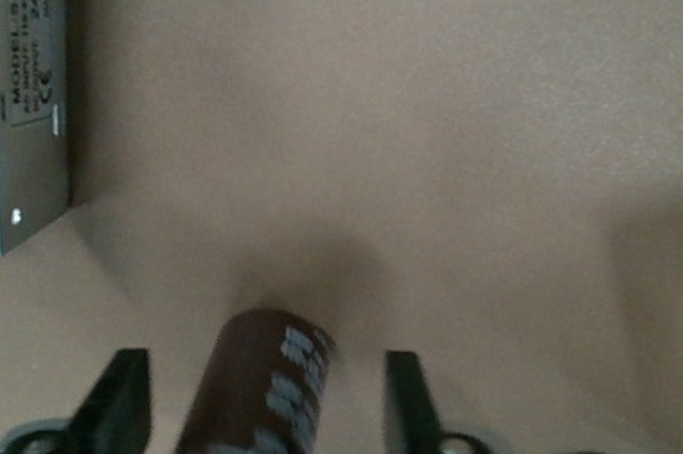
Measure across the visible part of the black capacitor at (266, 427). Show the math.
Actual size ≈ 2.5 cm
Edge pixels: (191, 412), (313, 437)
Size in pixels = √((313 - 191)² + (437 - 412)²) = 125 px
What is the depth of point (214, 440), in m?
0.13
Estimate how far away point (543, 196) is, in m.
0.17
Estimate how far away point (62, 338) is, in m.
0.18
